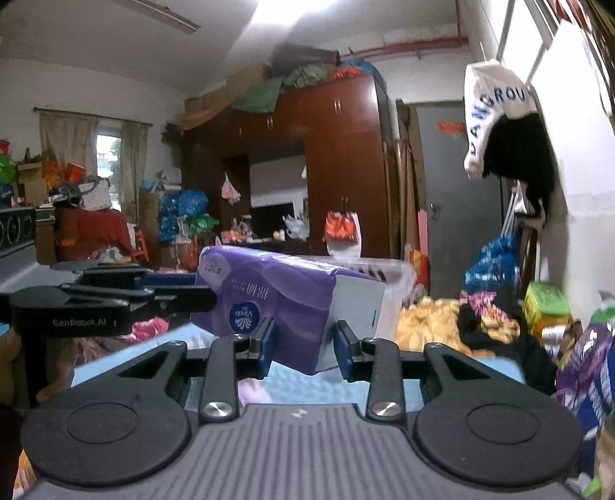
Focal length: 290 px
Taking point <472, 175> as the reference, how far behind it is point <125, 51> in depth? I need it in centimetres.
127 centimeters
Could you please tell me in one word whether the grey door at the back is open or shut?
Shut
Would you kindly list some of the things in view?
In view are a purple pack, a gripper, a light blue table, a brown wardrobe, a grey door, a curtained window and various bags.
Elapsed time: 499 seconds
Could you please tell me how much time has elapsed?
The elapsed time is 499 seconds.
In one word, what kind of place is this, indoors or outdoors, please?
Indoors
